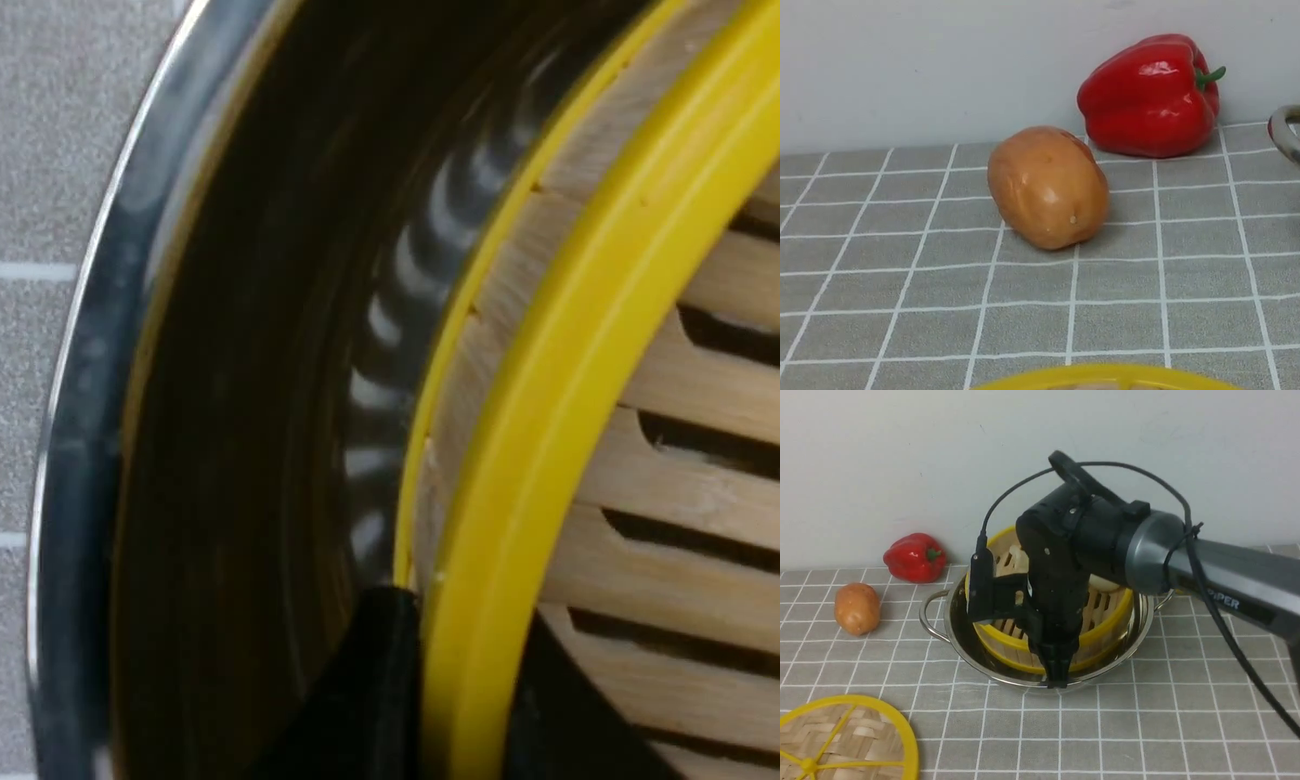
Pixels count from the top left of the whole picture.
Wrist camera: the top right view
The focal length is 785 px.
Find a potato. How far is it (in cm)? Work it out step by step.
Location: (1048, 186)
Edges: (1017, 132), (1079, 242)
Span in pixels = √((1079 − 1017)² + (242 − 132)²) = 126 px
Actual span ≈ 6.7 cm
Distance = focal length × actual span ÷ span in pixels = 785 × 6.7 ÷ 126 = 41.7 cm
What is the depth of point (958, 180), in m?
0.488
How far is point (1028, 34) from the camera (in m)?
0.485
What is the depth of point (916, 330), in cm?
37.1
